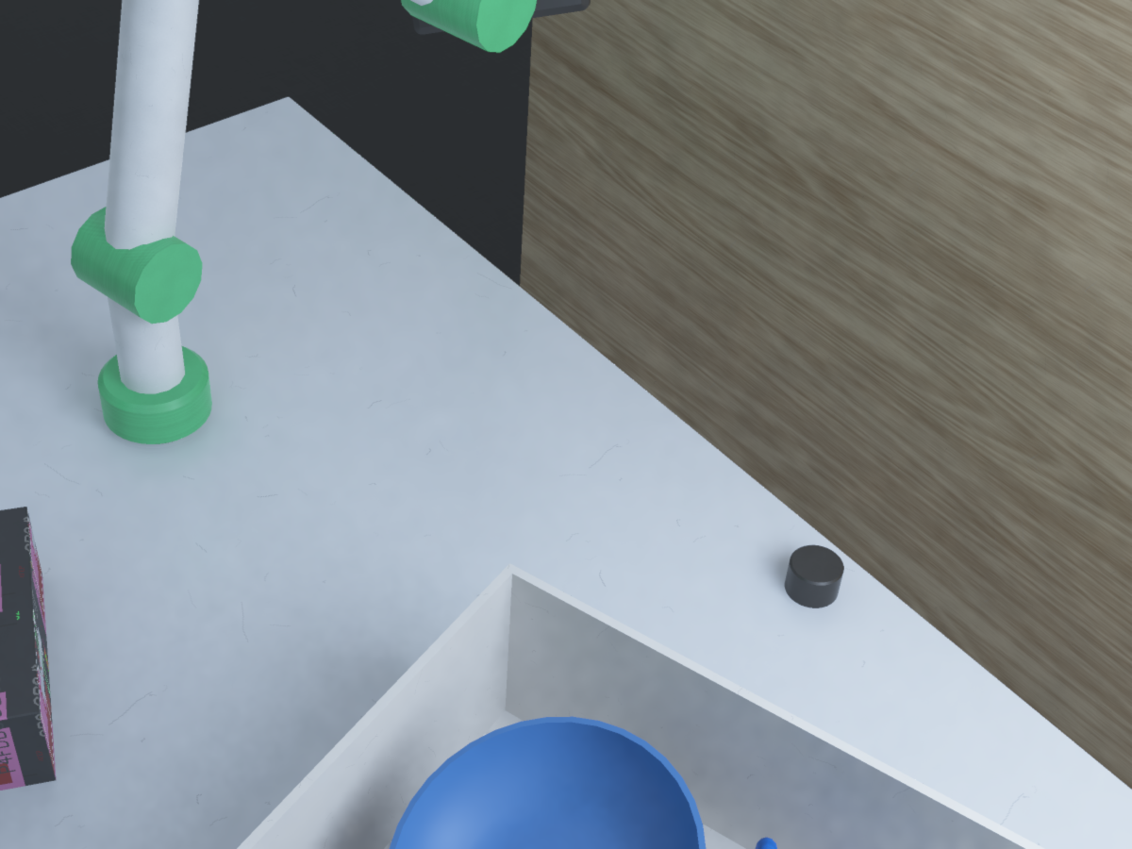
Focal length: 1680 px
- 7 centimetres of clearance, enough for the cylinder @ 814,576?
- yes
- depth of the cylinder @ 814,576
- 103.0 centimetres
